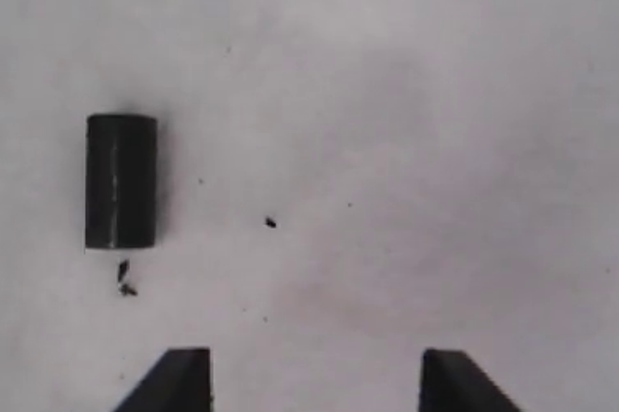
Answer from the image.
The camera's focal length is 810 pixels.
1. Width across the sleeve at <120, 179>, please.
about 2.0 centimetres
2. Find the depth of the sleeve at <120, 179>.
about 22.6 centimetres
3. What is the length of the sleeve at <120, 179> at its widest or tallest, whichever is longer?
about 3.8 centimetres
